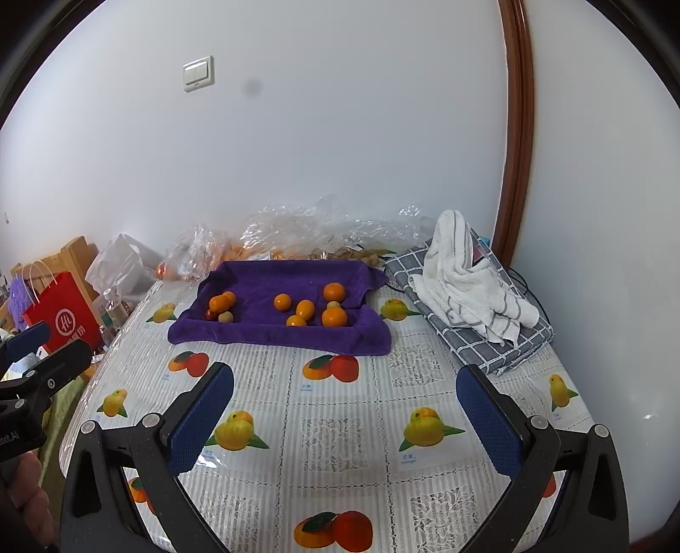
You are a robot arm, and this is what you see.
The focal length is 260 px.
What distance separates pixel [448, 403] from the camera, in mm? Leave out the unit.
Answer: 314
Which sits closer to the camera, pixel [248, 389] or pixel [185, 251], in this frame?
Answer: pixel [248, 389]
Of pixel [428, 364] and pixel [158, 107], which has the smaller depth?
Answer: pixel [428, 364]
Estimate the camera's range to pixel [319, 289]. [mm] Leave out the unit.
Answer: 526
